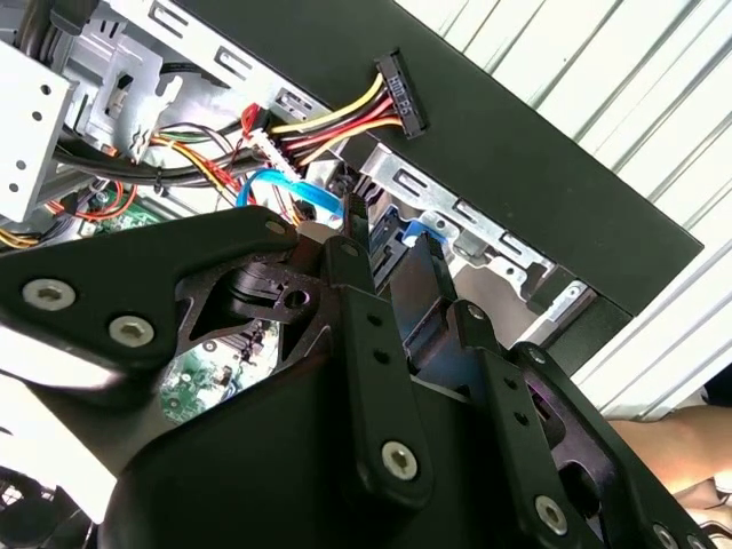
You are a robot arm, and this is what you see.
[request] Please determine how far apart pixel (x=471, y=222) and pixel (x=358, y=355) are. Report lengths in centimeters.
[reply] approximately 10.0 centimeters
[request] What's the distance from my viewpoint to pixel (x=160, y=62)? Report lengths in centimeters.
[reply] approximately 24.0 centimeters
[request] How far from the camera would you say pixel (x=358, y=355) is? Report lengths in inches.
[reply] approximately 3.1 inches
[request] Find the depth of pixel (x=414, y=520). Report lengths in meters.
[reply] approximately 0.064 meters
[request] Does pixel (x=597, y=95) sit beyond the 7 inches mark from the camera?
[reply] yes
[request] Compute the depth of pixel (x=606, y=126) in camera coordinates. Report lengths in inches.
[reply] approximately 12.4 inches
